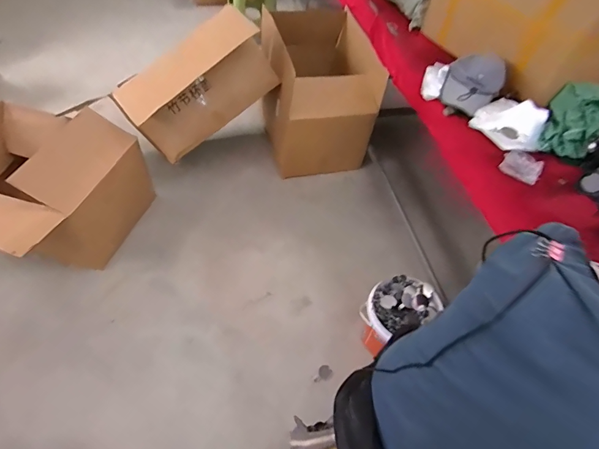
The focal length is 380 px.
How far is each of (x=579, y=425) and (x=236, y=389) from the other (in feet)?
3.822

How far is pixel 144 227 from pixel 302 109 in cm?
85.5

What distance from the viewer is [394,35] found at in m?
1.605

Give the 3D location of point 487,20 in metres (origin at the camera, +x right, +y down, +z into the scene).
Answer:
(0.691, -0.749, 1.384)

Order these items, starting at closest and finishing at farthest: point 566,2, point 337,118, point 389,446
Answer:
point 389,446
point 566,2
point 337,118

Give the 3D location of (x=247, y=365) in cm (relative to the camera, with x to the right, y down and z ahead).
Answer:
(-19.9, 54.3, 145.0)

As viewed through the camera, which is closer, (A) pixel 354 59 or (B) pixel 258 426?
(B) pixel 258 426

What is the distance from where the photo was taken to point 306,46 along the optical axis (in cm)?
199.8

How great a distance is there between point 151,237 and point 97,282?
0.899 feet

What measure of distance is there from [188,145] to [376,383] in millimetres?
1217

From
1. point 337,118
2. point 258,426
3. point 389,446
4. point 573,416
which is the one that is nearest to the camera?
point 573,416

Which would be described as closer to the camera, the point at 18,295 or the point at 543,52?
the point at 543,52

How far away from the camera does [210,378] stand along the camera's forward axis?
1.438m

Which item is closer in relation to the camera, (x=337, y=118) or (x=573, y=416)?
(x=573, y=416)

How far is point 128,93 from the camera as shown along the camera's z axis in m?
1.443

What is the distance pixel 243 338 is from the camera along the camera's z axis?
1.494 m

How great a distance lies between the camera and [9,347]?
1.446m

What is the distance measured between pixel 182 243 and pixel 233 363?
21.46 inches

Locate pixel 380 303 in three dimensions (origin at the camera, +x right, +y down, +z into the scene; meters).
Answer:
(0.282, 0.273, 1.309)

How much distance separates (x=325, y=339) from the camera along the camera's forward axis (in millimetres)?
1466

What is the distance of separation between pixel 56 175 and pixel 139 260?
0.469 metres

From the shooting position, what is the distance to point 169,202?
5.554 ft

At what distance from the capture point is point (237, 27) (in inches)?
54.76
